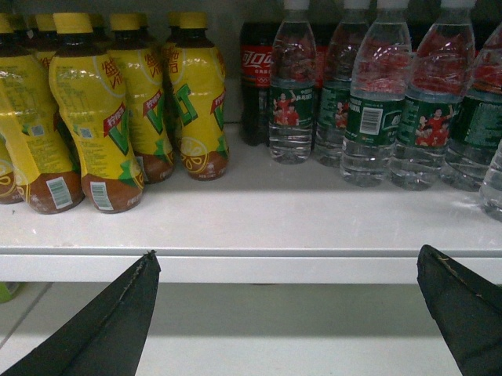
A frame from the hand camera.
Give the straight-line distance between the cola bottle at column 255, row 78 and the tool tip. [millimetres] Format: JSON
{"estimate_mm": 421}
